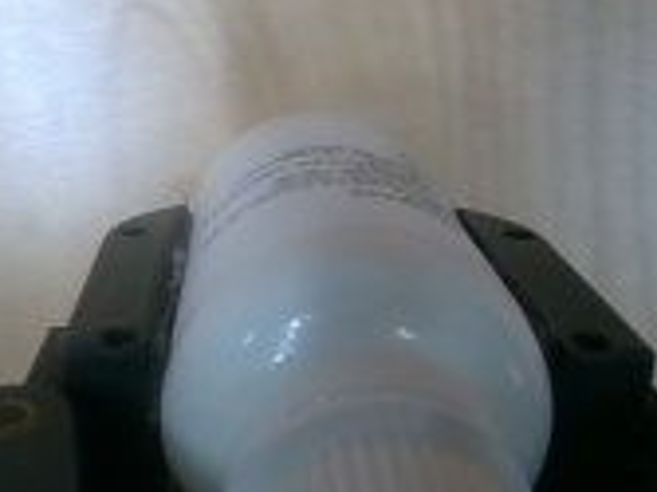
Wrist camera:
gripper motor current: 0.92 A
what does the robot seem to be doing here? gripping a white bottle
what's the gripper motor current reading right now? 0.92 A
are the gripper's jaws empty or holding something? holding something
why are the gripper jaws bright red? they aren't red, the jaws are black.
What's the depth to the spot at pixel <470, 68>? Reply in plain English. The depth is 5.4 in.
